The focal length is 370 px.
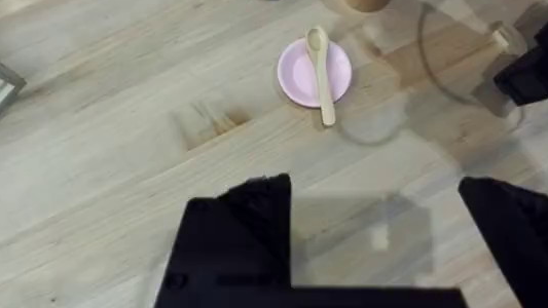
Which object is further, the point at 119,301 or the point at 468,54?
the point at 468,54

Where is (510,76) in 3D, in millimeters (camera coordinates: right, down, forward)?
(218, -71, 335)

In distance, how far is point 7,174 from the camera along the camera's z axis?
0.397m

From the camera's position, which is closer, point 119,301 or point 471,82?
point 119,301

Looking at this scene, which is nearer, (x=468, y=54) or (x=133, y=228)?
(x=133, y=228)

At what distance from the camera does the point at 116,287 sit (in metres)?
0.373

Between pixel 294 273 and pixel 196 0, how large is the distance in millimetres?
318

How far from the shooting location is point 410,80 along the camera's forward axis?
0.409 metres

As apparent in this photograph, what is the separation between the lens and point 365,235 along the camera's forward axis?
1.242 ft

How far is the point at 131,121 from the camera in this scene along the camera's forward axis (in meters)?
0.406

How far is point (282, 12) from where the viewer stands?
42.7 cm

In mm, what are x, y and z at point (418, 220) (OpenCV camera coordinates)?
(151, 69, 381)

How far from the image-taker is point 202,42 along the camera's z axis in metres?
0.421

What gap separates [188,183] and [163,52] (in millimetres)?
148

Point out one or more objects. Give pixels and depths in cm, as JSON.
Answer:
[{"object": "wooden spoon", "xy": [320, 69], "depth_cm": 39.5}, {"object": "pink plate", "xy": [295, 77], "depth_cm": 40.8}]

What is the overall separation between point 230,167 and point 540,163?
13.07 inches

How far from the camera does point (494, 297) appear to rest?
1.198ft

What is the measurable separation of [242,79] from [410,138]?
7.62 inches
